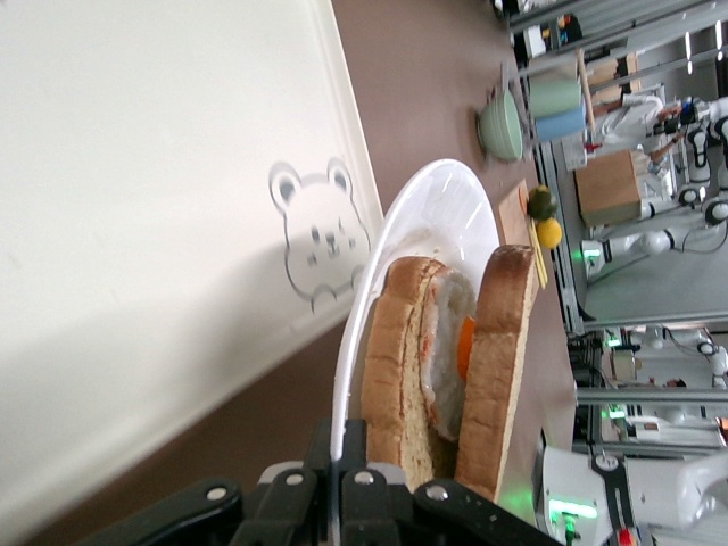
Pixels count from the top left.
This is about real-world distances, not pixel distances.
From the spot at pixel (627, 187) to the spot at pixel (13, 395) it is 3058 millimeters.
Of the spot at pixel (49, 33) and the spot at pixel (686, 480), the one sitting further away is the spot at pixel (686, 480).
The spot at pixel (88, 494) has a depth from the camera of 164 millimeters.
